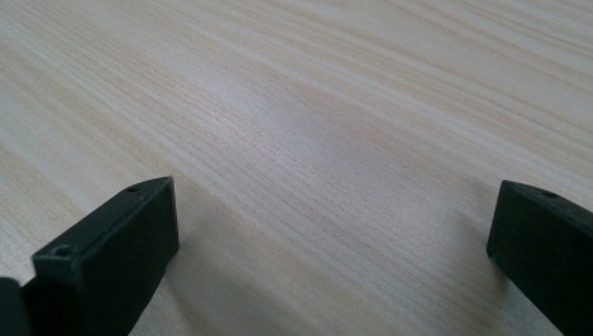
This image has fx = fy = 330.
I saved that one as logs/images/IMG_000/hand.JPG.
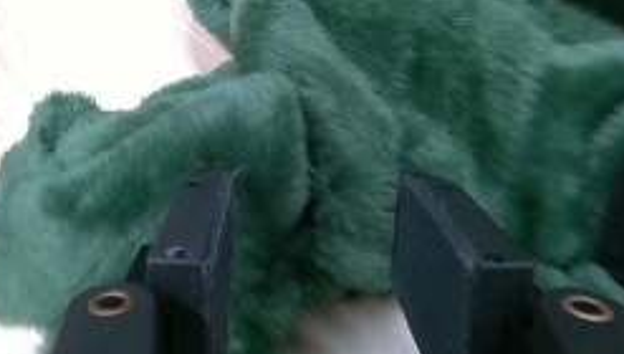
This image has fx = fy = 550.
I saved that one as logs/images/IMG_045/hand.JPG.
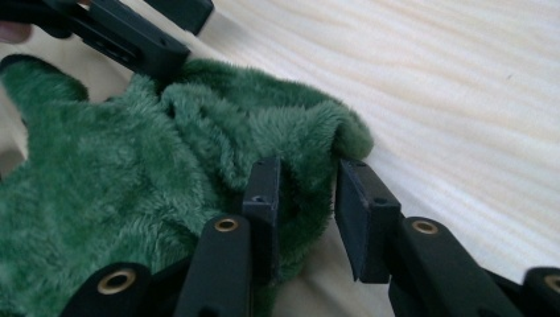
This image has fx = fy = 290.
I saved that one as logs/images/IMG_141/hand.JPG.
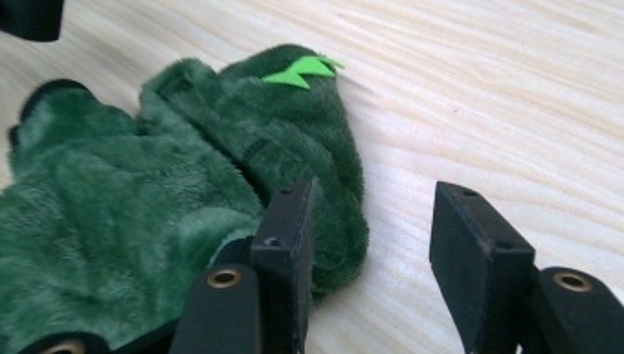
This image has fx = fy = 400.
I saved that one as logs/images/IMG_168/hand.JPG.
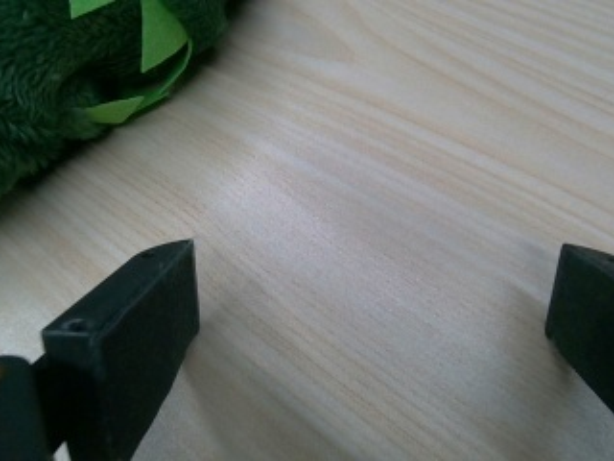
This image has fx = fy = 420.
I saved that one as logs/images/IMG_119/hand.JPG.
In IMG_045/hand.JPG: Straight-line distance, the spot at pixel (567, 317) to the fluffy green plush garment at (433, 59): 0.085 m.
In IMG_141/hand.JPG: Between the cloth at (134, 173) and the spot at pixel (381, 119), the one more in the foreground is the cloth at (134, 173).
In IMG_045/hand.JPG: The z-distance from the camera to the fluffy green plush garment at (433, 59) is 0.139 m.
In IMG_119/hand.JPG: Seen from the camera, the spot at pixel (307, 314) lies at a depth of 0.104 m.
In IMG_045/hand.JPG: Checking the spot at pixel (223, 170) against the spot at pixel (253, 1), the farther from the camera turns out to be the spot at pixel (253, 1).
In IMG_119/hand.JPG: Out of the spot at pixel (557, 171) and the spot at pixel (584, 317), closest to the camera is the spot at pixel (584, 317).
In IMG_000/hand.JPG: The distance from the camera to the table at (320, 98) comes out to 0.124 m.
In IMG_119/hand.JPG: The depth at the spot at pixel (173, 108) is 0.139 m.
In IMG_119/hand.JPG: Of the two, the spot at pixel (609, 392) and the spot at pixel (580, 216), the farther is the spot at pixel (580, 216).
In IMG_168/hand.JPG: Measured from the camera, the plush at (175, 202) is 0.156 m away.
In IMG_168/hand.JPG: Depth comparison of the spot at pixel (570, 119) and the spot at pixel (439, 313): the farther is the spot at pixel (570, 119).
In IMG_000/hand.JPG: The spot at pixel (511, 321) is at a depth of 0.090 m.
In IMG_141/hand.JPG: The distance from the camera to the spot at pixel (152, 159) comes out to 0.097 m.
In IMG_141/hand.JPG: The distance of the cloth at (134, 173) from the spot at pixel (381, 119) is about 0.118 m.
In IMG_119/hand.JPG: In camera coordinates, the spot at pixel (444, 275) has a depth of 0.107 m.
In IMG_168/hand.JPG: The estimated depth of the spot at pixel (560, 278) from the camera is 0.065 m.
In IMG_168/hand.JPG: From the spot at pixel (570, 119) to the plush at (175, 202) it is 0.194 m.
